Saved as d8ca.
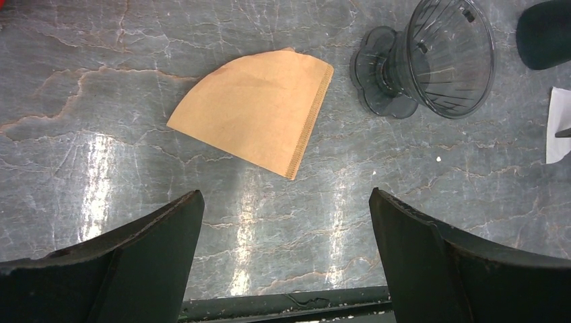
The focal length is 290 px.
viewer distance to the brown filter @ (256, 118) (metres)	0.251
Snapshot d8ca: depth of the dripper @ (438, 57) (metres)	0.283
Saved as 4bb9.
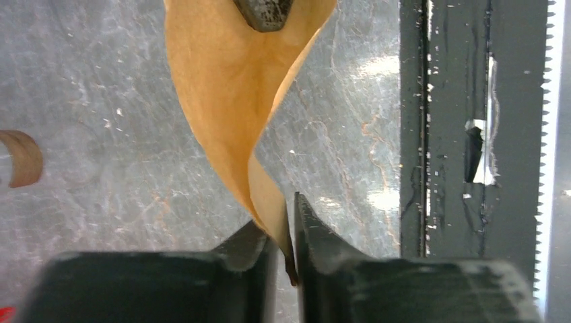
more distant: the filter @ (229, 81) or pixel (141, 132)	pixel (141, 132)
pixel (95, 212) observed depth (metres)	0.402
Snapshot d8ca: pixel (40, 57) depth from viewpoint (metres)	0.194
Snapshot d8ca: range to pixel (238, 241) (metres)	0.254
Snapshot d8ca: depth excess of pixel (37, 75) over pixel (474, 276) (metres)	0.126
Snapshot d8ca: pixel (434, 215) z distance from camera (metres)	0.350
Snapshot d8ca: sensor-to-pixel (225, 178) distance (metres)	0.247
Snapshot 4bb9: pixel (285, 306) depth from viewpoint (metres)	0.095
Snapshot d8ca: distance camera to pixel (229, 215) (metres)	0.250
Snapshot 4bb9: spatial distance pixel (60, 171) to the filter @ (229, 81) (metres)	0.435
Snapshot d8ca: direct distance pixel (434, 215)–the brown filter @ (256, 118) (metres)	0.249
